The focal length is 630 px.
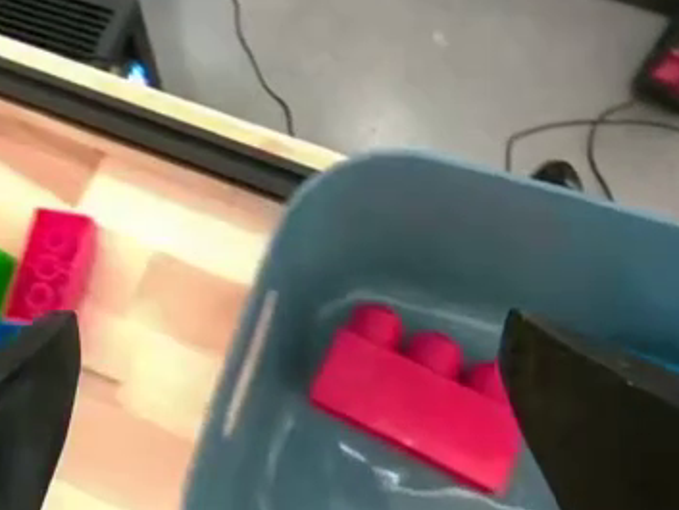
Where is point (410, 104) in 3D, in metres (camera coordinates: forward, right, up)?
(1.366, 0.147, 0.322)

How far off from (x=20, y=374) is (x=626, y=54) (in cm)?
159.7

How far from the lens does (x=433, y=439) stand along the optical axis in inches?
11.45

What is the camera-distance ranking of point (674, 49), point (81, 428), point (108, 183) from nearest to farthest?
point (81, 428)
point (108, 183)
point (674, 49)

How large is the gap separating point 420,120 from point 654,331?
1086 mm

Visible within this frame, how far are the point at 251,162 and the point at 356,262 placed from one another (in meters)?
0.090

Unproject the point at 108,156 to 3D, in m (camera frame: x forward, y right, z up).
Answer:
(0.361, -0.139, 0.059)

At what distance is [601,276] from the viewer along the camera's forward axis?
0.947 feet

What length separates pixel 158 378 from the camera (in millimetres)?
325

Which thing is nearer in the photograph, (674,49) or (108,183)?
(108,183)

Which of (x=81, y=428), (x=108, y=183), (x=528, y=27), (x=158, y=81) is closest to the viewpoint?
(x=81, y=428)

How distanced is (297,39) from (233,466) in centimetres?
127.5

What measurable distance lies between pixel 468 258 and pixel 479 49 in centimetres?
124.1

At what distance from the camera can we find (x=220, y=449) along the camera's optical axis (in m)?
0.223

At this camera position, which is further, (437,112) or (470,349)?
(437,112)

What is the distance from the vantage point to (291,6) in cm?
141.7

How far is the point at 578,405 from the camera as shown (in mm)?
93

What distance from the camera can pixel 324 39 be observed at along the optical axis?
1399mm

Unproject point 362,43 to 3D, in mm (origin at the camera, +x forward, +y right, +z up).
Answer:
(1405, 48, 473)

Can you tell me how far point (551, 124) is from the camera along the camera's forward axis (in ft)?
4.537

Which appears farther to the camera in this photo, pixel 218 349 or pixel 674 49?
pixel 674 49

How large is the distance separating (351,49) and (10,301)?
3.961 feet

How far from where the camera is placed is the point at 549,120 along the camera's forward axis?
1384 mm
